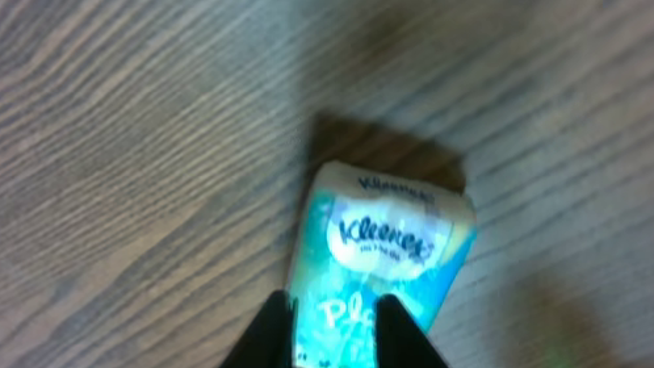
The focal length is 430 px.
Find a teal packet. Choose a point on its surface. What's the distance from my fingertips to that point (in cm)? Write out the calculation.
Where the fingertips would meet: pixel (346, 314), depth: about 9.5 cm
Teal packet: pixel (386, 238), depth: about 12.3 cm
Ahead = object depth - fingertip depth = 12.3 - 9.5 = 2.8 cm
Right of the fingertips: about 1.2 cm
Down from the fingertips: about -1.2 cm
Total distance = sqrt(ahead^2 + right^2 + down^2) = sqrt(2.8^2 + 1.2^2 + (-1.2)^2) = 3.3 cm
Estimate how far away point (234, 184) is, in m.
0.154
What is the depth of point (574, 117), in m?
0.138
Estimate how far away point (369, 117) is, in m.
0.141
